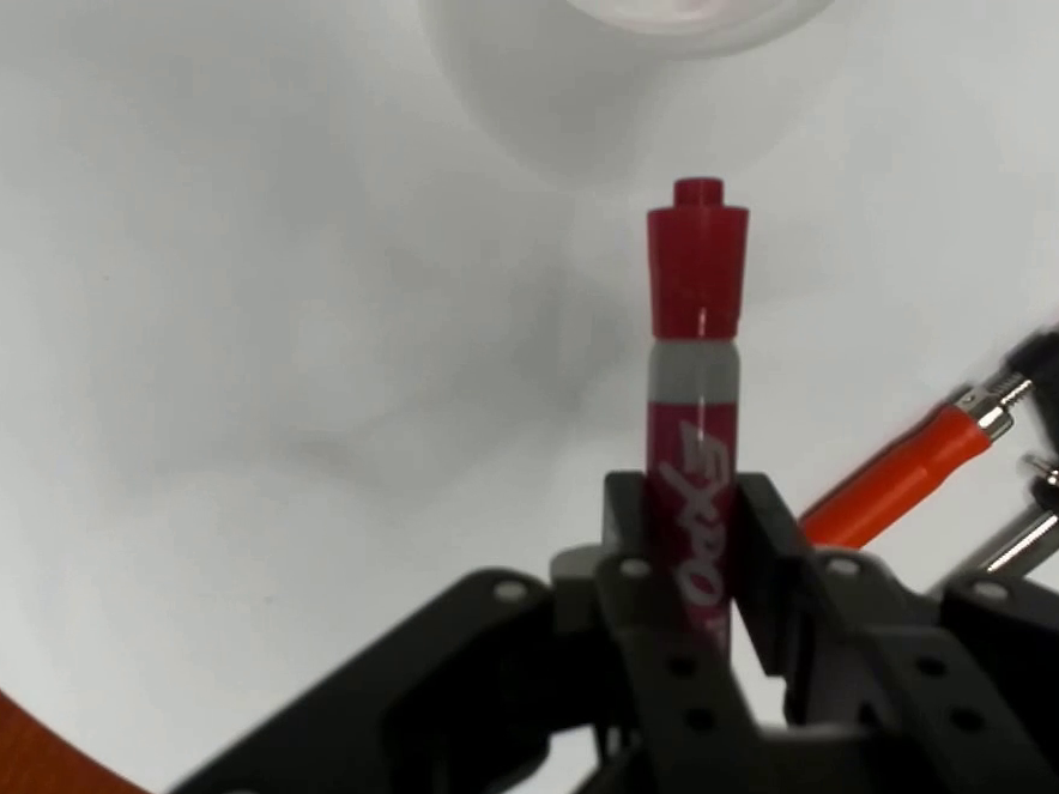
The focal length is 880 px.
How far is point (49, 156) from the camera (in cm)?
26.9
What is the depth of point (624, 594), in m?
0.12
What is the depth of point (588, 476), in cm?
34.6
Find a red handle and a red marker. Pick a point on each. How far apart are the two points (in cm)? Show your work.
Red handle: at (915, 465), depth ≈ 34.8 cm
Red marker: at (696, 231), depth ≈ 15.0 cm
Offset across the image ≈ 13.4 cm
Depth offset = 34.8 − 15.0 = 19.8 cm
Distance = √(offset across the image² + depth offset²) = √(13.4² + 19.8²) = 23.9 cm
